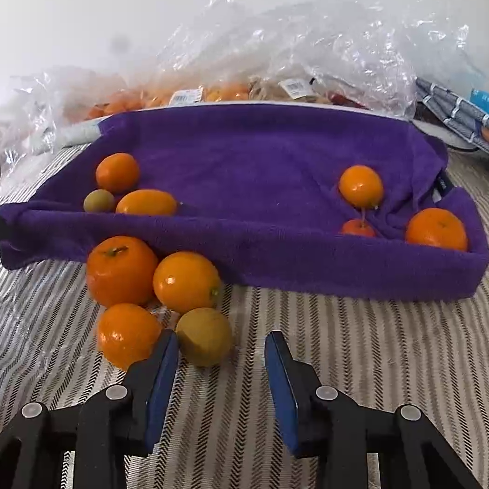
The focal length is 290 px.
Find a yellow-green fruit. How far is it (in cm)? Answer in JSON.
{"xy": [204, 335], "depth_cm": 12.3}
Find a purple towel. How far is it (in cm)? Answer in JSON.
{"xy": [262, 168], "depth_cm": 24.2}
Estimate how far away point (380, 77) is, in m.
0.264
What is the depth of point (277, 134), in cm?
28.2
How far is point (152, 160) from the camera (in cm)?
27.8
